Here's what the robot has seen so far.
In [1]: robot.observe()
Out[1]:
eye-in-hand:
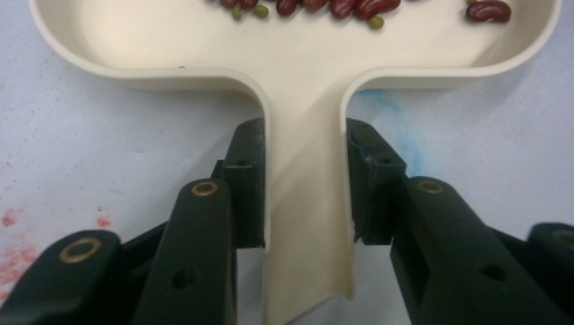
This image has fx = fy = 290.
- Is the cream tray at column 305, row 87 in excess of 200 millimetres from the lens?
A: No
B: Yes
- A: No
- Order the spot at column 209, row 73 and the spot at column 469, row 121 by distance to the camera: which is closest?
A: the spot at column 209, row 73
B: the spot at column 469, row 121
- A: the spot at column 209, row 73
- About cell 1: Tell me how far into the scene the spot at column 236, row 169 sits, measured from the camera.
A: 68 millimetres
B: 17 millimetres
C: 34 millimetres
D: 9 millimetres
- A: 68 millimetres
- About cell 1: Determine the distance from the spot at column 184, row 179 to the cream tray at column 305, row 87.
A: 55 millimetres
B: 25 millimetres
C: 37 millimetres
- A: 55 millimetres
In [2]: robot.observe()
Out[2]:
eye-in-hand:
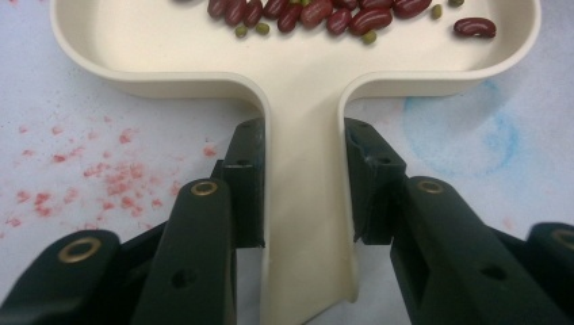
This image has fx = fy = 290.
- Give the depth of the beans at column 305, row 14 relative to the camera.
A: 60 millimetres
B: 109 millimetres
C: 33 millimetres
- B: 109 millimetres
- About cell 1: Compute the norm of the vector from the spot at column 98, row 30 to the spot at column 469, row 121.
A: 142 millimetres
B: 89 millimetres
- A: 142 millimetres
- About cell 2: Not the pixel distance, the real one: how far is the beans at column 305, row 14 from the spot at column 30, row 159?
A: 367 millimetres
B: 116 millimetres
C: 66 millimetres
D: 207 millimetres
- B: 116 millimetres
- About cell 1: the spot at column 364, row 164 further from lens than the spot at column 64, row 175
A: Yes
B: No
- B: No
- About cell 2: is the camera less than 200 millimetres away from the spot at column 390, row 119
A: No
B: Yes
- B: Yes
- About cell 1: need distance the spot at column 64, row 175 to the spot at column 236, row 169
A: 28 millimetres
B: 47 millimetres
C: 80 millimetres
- C: 80 millimetres
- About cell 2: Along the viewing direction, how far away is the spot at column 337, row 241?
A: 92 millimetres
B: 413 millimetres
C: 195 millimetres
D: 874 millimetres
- A: 92 millimetres
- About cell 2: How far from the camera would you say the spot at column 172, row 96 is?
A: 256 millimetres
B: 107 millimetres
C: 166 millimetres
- B: 107 millimetres
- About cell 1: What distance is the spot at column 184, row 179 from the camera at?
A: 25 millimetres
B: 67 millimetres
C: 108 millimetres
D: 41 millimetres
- C: 108 millimetres
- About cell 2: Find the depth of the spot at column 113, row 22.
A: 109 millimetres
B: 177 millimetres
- A: 109 millimetres
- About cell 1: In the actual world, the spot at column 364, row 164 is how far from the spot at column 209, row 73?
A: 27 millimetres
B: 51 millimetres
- B: 51 millimetres
